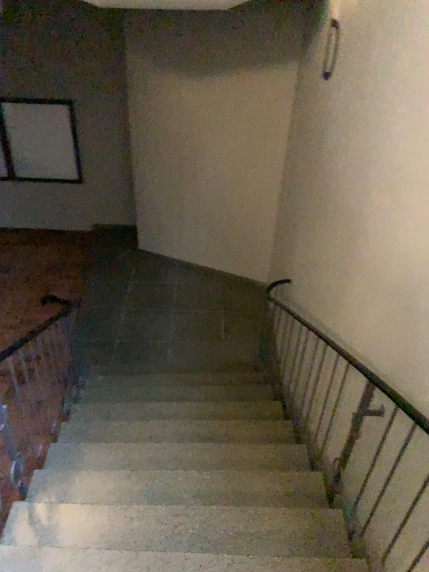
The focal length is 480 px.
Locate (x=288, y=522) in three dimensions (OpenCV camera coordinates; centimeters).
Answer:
(36, 118, 232)

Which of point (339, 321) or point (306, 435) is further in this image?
point (306, 435)

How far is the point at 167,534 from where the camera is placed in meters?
2.21

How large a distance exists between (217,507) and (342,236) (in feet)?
5.51

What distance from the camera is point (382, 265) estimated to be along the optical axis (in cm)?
232

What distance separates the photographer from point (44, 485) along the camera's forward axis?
99.1 inches

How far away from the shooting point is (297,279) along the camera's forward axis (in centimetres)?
400

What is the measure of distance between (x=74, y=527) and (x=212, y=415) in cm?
146

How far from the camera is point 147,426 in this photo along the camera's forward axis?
10.8ft

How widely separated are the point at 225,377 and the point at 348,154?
97.0 inches

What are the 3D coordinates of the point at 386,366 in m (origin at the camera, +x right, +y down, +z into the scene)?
(0.81, 0.41, 2.23)

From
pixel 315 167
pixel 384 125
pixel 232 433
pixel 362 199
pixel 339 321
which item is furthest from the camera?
pixel 315 167

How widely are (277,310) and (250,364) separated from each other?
2.55ft

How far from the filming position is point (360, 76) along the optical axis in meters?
2.70

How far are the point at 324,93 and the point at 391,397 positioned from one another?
235 centimetres

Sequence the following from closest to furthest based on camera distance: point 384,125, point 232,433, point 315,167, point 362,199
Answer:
1. point 384,125
2. point 362,199
3. point 232,433
4. point 315,167

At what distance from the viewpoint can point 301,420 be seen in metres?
3.50

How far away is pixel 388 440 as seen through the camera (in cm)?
210

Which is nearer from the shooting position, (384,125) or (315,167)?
(384,125)

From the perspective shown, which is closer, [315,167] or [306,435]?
[306,435]

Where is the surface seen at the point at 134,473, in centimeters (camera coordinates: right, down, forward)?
(-45, 110, 269)

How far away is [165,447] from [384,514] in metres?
1.40

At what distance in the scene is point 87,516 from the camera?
7.50 feet
